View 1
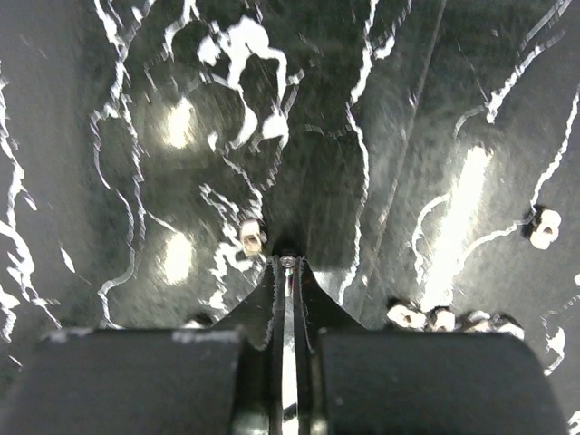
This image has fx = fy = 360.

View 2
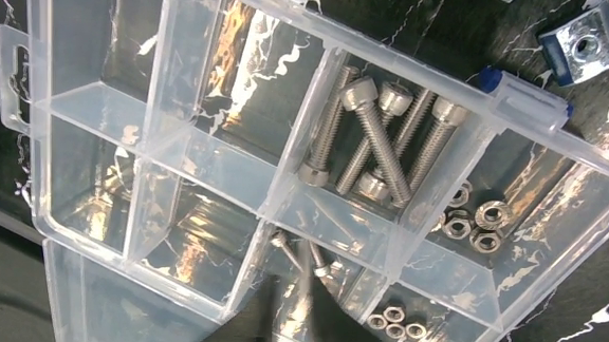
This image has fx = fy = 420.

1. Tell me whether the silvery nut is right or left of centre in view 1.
Right
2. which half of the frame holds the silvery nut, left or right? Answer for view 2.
Right
